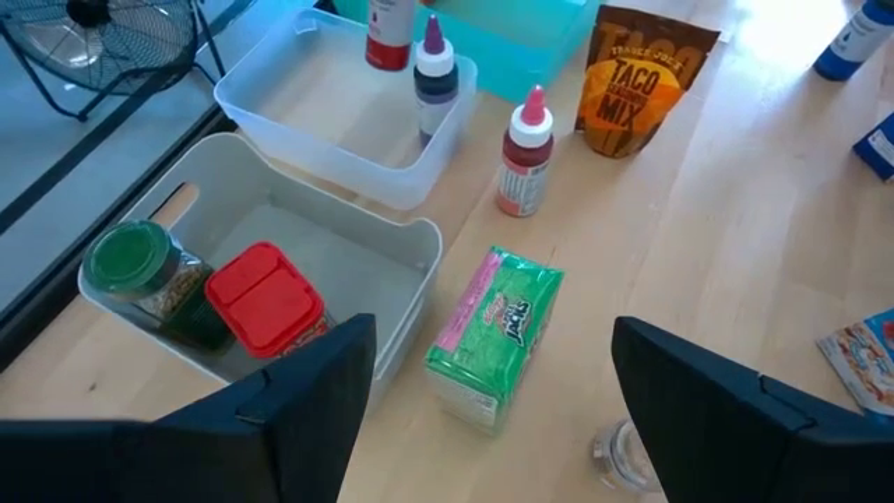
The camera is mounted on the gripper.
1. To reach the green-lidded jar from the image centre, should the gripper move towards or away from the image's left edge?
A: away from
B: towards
B
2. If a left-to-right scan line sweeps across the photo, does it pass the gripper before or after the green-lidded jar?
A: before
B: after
B
